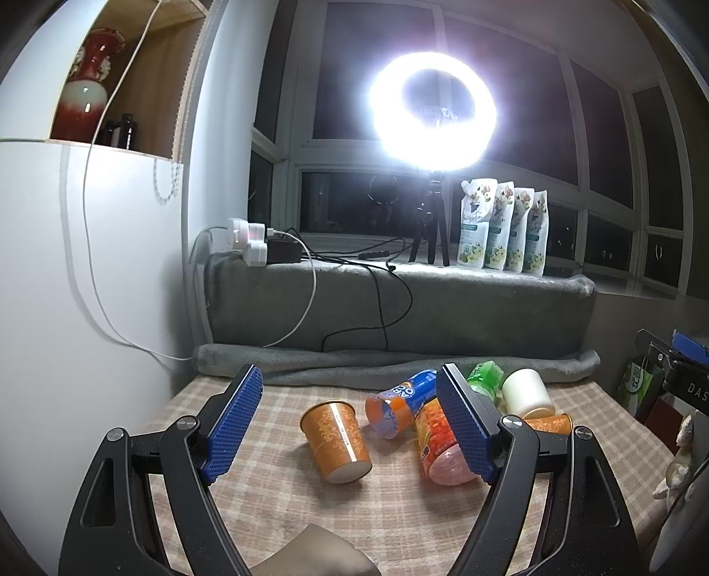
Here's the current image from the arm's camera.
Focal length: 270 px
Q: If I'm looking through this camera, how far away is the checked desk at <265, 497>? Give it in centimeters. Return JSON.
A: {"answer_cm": 21.7}
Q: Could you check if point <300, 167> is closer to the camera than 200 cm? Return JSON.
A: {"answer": true}
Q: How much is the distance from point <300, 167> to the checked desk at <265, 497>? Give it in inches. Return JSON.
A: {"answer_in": 46.1}
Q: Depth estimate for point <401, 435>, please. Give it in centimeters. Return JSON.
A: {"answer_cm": 33.3}
